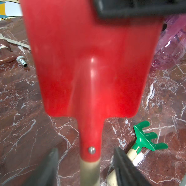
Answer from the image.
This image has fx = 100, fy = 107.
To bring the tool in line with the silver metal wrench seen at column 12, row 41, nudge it left.
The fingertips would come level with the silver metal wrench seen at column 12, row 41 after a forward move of 32.4 cm.
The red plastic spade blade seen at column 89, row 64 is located 7.4 cm from the end effector's fingertips.
